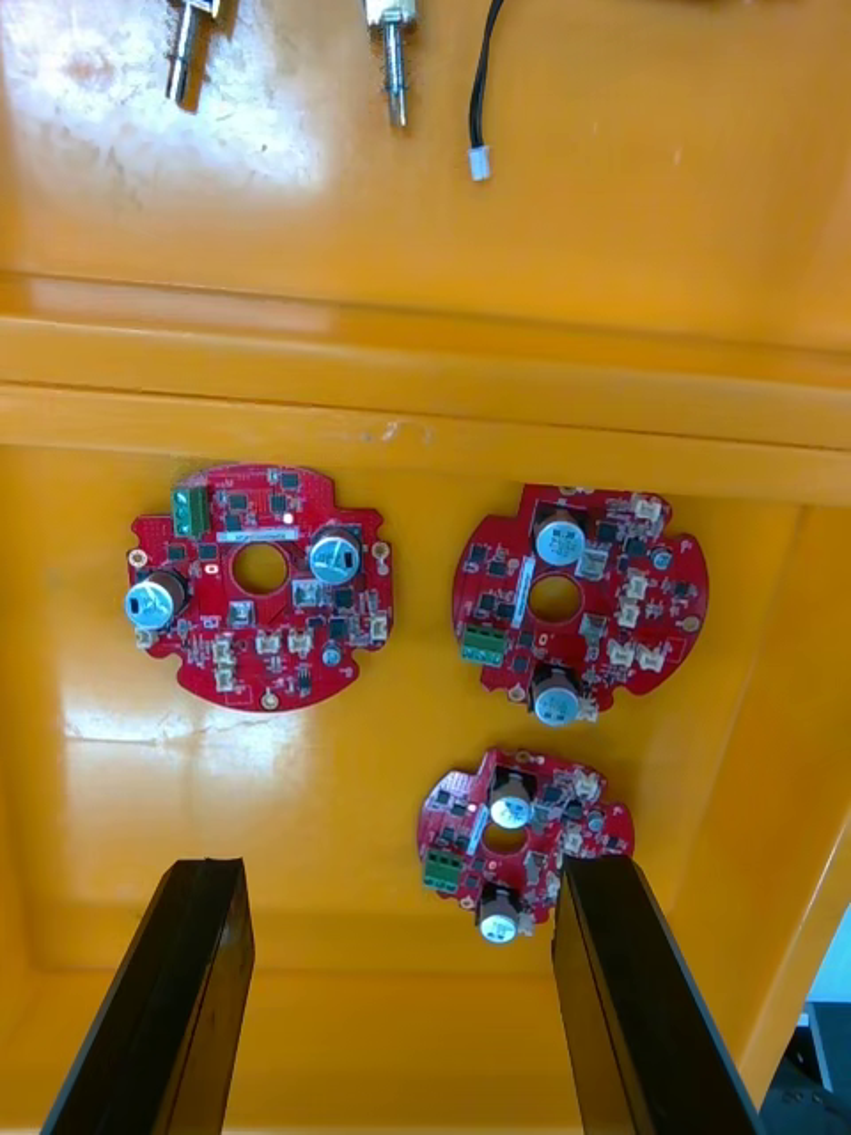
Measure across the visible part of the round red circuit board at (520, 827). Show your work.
True span ≈ 8.5 cm
Edge pixels: (438, 893), (594, 770)
Span in pixels = √((594 − 438)² + (893 − 770)²) = 199 px
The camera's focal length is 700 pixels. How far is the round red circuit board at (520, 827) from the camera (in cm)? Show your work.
Depth = focal length × true span / span in pixels = 700 × 8.5 / 199 = 29.9 cm
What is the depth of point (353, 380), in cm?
16.5
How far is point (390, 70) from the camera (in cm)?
18.7
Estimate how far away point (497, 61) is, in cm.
19.5
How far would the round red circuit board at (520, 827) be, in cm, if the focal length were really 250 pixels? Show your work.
Depth = focal length × true span / span in pixels = 250 × 8.5 / 199 = 10.7 cm
